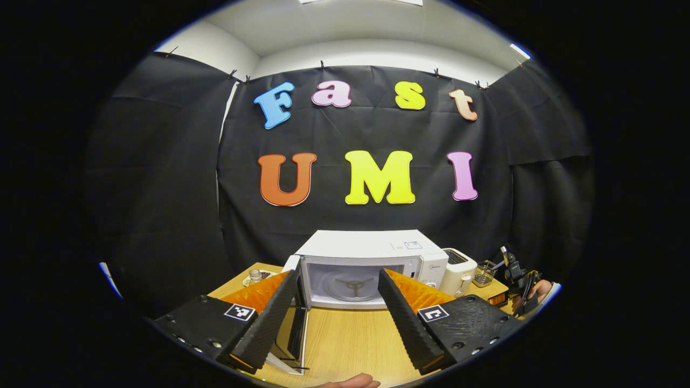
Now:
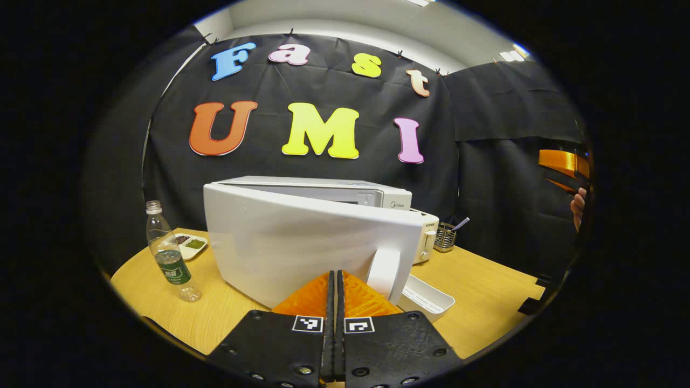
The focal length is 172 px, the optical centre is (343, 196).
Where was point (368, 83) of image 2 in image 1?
[415, 117]
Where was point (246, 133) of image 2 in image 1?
[311, 186]
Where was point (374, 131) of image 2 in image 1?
[428, 172]
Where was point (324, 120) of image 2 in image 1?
[380, 167]
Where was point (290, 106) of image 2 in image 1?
[347, 156]
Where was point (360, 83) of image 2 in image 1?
[408, 119]
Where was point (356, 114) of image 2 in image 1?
[409, 156]
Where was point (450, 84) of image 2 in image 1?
[493, 98]
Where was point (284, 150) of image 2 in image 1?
[347, 200]
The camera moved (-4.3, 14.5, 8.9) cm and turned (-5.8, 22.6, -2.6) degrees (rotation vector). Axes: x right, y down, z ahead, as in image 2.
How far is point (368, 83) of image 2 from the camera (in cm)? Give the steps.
Match in image 1: (415, 117)
Lens distortion: too large to triangulate
Depth by eye ≈ 74.6 cm
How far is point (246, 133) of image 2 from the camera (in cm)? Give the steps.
Match in image 1: (311, 186)
Lens distortion: too large to triangulate
Depth by eye ≈ 58.4 cm
